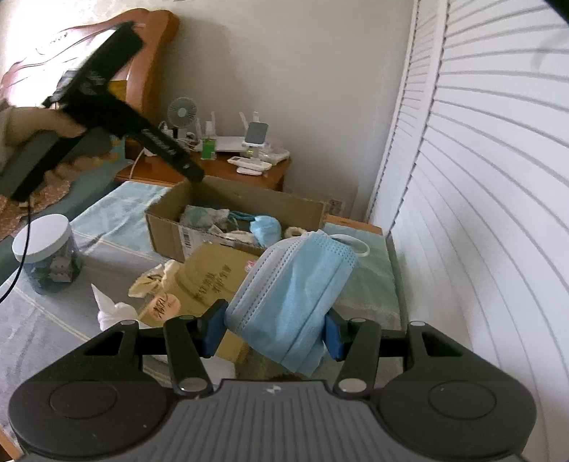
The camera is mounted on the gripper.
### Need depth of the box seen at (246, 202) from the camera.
~42.6cm

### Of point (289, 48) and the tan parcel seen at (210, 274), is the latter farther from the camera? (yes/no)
no

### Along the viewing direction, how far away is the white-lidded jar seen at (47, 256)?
~23.7cm

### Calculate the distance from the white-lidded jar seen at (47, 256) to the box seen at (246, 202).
~30.7cm

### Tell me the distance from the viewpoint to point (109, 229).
~39.1cm

